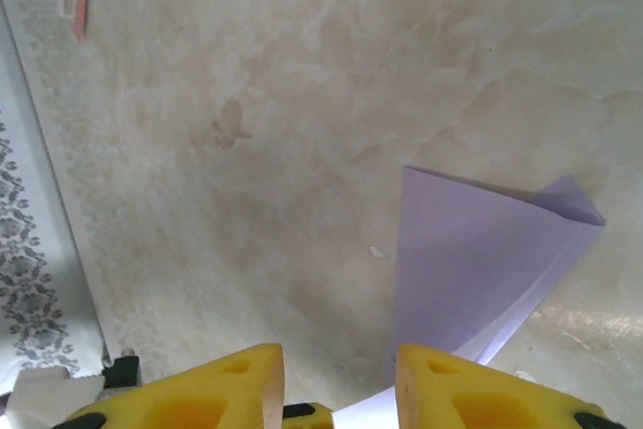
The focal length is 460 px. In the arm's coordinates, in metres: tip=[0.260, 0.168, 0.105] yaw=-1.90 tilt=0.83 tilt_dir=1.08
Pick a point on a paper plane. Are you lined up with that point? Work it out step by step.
Paper plane: at (476, 261)
Going straight down, the gripper lands at: (541, 236)
Offset right in the picture ≈ -0.023 m
Offset up in the picture ≈ -0.017 m
Picture right, in the arm's axes = (cos(yaw), sin(yaw)) = (cos(-1.90), sin(-1.90)) = (-0.323, -0.946)
Picture up, in the arm's axes = (-sin(yaw), cos(yaw)) = (0.946, -0.323)
Move = offset right * picture right + offset up * picture up = -0.023 * (-0.323, -0.946) + (-0.017) * (0.946, -0.323) = (-0.009, 0.027) m
Goal = tip + move = (0.260, 0.168) + (-0.009, 0.027) = (0.251, 0.195) m
Length of the move = sqrt((-0.009)^2 + 0.027^2) = 0.028 m
Lined up (within 0.02 m)? 0.028 >= 0.02, so no
